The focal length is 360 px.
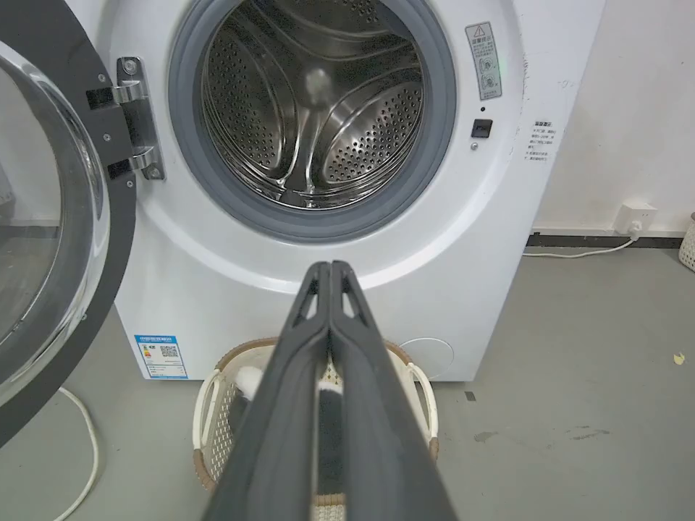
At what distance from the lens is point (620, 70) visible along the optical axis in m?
0.873

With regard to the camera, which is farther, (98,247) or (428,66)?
(428,66)

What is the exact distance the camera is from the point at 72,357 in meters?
0.369

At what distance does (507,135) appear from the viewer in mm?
431

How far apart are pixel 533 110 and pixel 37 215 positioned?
0.520 metres

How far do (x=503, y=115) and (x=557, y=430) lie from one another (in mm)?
547

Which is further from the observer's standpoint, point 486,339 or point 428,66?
point 486,339

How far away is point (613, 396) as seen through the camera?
69.0cm

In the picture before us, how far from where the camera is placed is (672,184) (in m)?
1.060

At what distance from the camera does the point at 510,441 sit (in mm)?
607

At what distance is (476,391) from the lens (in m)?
0.688

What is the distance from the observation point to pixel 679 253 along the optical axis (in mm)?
1143

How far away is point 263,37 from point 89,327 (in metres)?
0.597

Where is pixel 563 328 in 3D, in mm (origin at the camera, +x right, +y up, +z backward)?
(510, -161, -845)

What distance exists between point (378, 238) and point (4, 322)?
16.49 inches

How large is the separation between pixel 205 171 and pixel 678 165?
4.309 ft

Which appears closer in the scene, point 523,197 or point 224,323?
point 523,197

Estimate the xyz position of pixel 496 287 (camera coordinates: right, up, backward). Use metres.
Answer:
(0.224, -0.041, -0.542)

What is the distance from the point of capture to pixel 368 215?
49.1cm

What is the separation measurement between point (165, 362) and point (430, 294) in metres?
0.461

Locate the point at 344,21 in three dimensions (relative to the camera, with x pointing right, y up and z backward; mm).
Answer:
(-7, 445, -641)

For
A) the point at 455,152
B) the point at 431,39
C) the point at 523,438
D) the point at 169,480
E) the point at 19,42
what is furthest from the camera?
the point at 523,438

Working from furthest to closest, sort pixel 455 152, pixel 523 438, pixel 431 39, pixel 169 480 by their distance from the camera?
1. pixel 523 438
2. pixel 169 480
3. pixel 455 152
4. pixel 431 39
